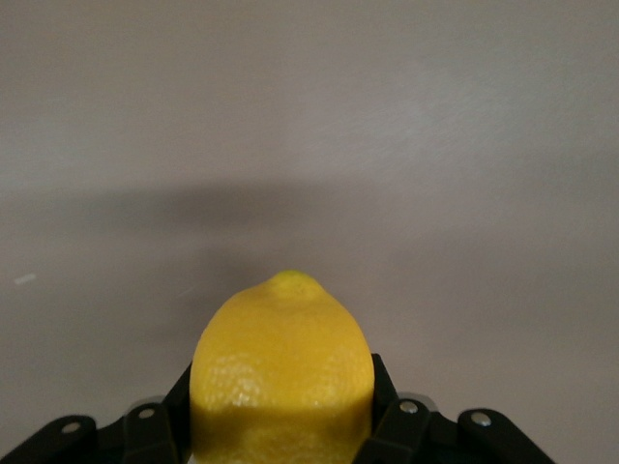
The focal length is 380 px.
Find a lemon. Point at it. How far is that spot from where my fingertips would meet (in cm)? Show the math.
Where the fingertips would meet: at (287, 369), depth: about 16.4 cm
Lemon: at (282, 377), depth: about 11.4 cm
Ahead = object depth - fingertip depth = 11.4 - 16.4 = -5.0 cm
Right of the fingertips: about 0.2 cm
Down from the fingertips: about -1.6 cm
Straight-line distance = sqrt(ahead^2 + right^2 + down^2) = sqrt((-5.0)^2 + 0.2^2 + (-1.6)^2) = 5.3 cm
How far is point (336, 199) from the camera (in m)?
0.260
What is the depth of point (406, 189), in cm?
25.7
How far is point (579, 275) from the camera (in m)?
0.266
